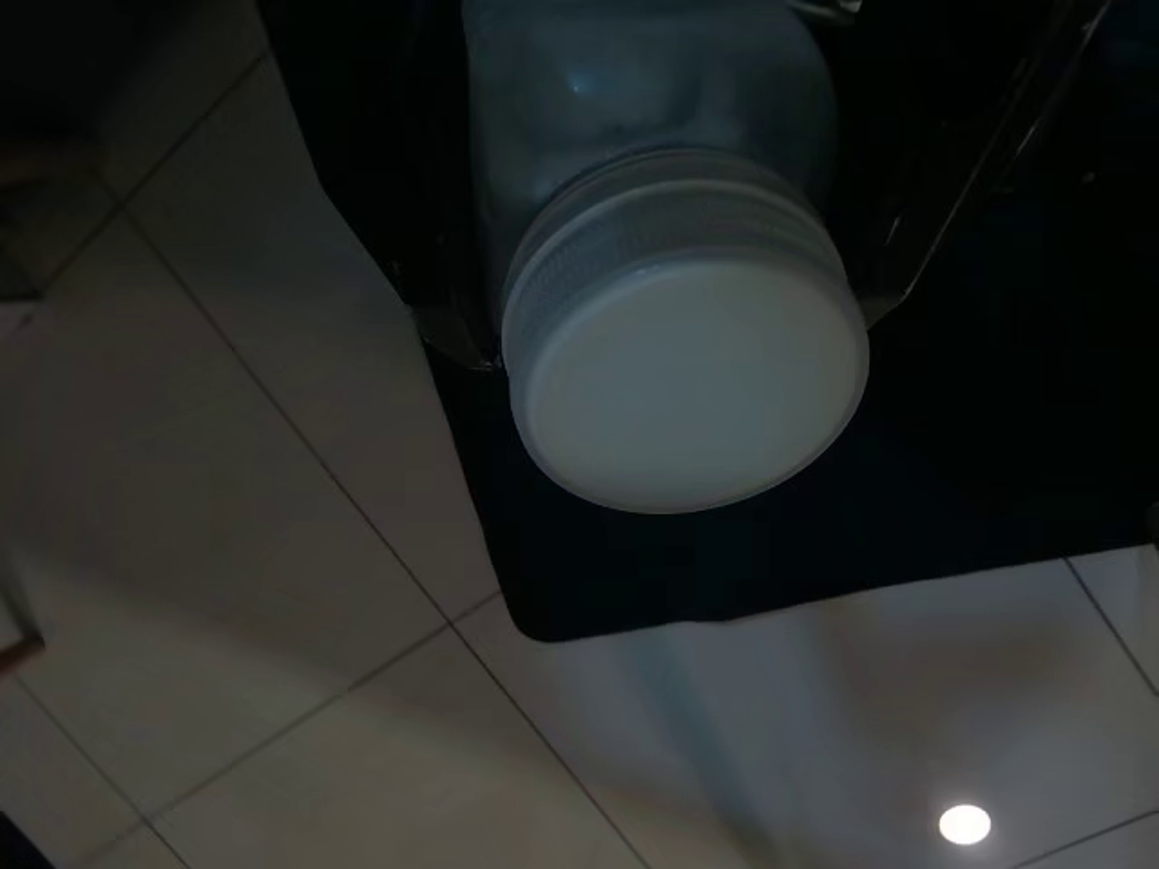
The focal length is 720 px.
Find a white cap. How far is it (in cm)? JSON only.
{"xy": [685, 344], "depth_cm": 6.1}
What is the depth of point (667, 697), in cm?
79.9
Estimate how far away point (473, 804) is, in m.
0.858
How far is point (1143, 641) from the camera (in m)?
0.672
